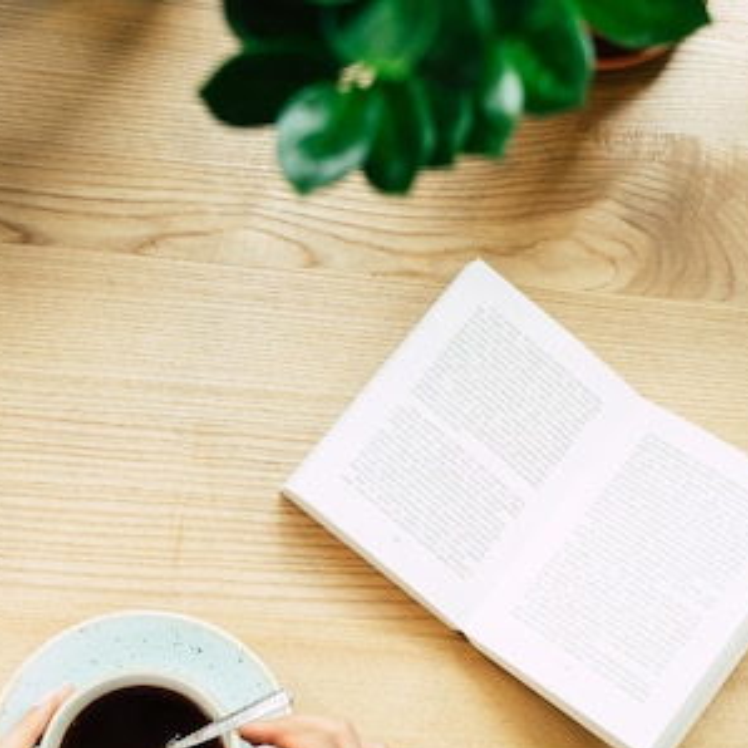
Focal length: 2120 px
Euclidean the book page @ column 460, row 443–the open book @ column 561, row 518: 6.6 cm
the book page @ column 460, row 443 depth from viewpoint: 111.4 cm
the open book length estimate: 24.2 cm
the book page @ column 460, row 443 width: 11.6 cm
